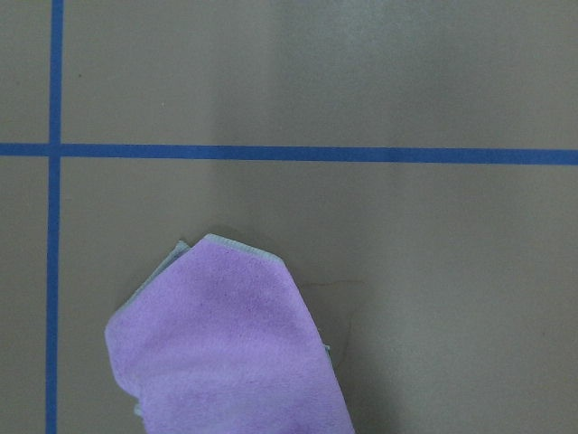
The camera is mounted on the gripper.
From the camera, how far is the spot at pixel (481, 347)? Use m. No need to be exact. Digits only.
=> 0.29
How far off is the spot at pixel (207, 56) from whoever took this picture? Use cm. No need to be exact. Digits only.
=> 31
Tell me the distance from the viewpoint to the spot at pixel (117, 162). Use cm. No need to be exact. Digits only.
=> 32
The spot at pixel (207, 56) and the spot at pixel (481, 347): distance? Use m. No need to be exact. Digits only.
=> 0.28
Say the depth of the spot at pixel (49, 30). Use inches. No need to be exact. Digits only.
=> 13
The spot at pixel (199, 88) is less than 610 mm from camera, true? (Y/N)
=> Y
